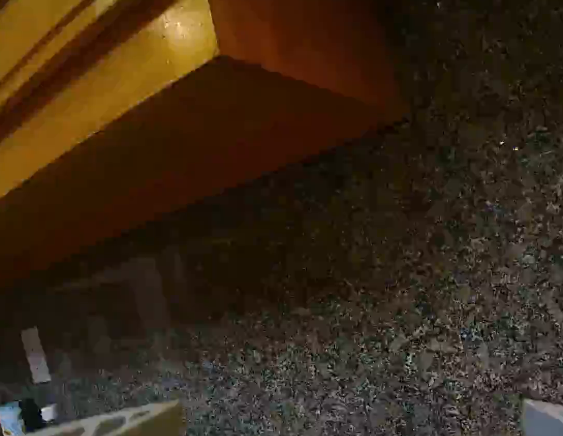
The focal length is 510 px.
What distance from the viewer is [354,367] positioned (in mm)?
572

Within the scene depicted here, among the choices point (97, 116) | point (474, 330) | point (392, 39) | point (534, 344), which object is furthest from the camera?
point (392, 39)

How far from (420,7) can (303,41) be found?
7.60 inches

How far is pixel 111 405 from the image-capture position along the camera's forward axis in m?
0.874

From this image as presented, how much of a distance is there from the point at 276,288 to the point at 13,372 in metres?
0.775

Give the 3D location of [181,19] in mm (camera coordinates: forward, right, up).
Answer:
(316, -62, 121)

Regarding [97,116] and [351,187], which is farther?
[351,187]

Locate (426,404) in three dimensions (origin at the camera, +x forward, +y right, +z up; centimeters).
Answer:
(51.9, 15.6, -20.3)

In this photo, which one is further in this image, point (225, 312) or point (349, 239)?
point (225, 312)

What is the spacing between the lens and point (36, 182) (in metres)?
0.449

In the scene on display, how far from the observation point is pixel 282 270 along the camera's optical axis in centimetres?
62.9

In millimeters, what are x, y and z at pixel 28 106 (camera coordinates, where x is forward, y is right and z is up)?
(425, -209, 93)

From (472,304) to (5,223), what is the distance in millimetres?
504

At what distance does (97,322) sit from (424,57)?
0.683 m

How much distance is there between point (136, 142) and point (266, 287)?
11.47 inches

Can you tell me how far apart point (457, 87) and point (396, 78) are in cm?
6.6

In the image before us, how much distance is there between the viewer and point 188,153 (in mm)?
474

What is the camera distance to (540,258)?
44.5 cm

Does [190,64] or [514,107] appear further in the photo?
[514,107]

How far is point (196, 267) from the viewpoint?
2.362 ft

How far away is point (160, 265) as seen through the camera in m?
0.764

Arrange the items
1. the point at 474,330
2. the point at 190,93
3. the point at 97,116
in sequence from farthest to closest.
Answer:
1. the point at 474,330
2. the point at 97,116
3. the point at 190,93

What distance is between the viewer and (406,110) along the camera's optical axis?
0.519m
